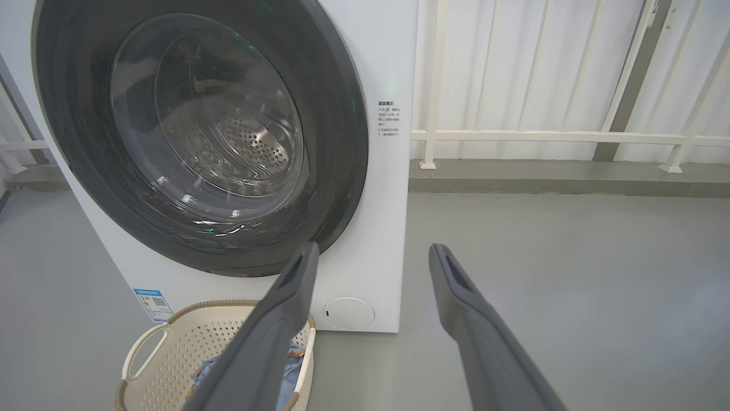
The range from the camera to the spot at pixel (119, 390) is 38.8 centimetres.
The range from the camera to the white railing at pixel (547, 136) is 113.0 centimetres.
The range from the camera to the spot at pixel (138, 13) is 32.7 centimetres.
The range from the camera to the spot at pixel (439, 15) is 95.5 centimetres.
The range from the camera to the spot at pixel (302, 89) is 33.4 centimetres.
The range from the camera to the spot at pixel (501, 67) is 106.4 centimetres.
